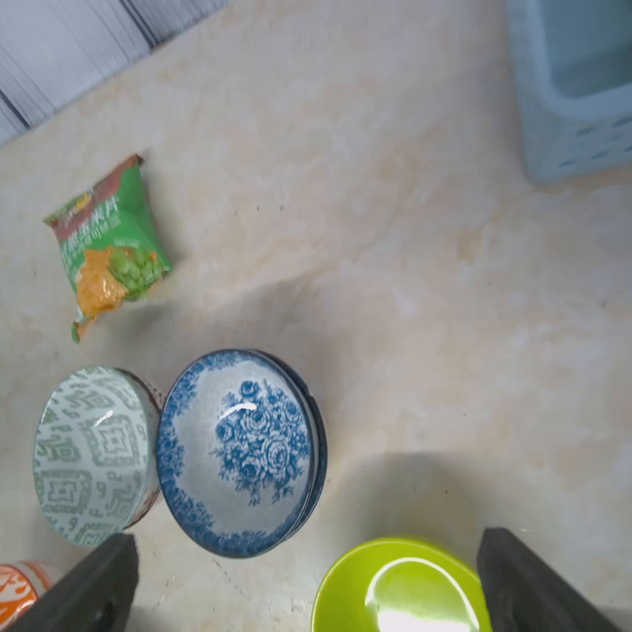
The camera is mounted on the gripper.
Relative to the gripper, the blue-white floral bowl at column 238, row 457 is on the left.
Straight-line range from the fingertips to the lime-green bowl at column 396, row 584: seventeen centimetres.
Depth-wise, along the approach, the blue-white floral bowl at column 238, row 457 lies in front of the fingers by thirteen centimetres.
